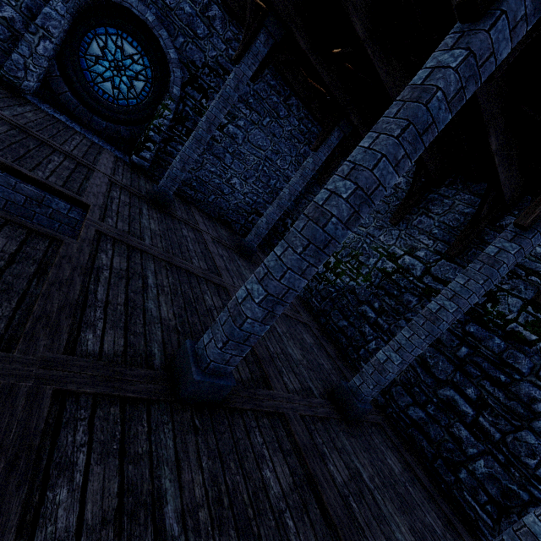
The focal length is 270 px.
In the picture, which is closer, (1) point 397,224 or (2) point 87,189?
(2) point 87,189

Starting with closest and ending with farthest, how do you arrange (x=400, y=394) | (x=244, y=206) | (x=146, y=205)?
(x=400, y=394) < (x=146, y=205) < (x=244, y=206)

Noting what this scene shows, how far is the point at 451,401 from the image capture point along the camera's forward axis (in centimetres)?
551

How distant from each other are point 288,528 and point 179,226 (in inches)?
262

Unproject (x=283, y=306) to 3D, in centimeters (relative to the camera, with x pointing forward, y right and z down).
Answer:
(269, 13, 36)

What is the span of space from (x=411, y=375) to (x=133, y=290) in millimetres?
6073

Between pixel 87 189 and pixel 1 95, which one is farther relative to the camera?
pixel 1 95

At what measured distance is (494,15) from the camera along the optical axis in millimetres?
1969

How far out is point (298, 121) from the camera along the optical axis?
10625 millimetres

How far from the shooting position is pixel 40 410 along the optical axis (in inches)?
74.6

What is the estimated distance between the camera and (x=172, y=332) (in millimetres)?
3562

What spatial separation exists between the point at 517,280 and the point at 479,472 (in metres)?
3.95

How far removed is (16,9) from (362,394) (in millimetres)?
11712

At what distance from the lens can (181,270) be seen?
5.26 metres

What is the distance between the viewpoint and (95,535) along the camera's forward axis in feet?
5.26

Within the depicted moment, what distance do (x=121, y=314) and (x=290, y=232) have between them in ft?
7.36

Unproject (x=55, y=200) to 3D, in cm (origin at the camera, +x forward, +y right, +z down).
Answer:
(459, -365, -118)

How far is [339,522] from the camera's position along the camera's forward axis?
282cm

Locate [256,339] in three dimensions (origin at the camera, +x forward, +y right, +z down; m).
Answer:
(2.80, -0.14, 0.71)

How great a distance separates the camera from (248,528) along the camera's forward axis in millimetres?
2205

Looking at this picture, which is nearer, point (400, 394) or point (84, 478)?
point (84, 478)

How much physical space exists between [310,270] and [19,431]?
239 cm

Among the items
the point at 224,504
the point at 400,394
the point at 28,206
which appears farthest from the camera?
the point at 400,394
